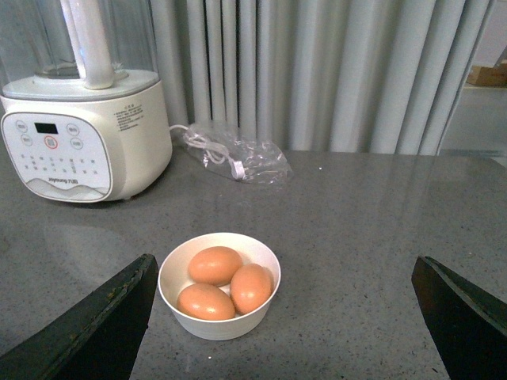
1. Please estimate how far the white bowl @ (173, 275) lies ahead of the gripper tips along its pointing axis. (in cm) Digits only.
16.5
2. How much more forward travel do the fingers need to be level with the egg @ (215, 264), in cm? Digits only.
17.3
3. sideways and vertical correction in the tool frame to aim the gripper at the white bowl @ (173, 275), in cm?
9.2 left, 16.7 down
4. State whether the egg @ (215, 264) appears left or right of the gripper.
left
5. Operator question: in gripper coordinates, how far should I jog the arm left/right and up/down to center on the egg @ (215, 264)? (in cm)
4.8 left, 16.0 down
